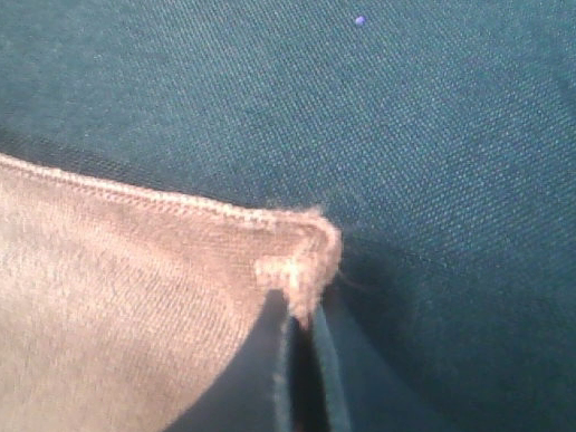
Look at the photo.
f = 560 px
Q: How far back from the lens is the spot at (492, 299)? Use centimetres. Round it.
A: 14 centimetres
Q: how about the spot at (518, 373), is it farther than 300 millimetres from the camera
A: no
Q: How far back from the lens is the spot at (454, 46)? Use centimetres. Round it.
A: 16 centimetres
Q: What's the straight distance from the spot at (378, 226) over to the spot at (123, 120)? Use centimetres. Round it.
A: 8 centimetres
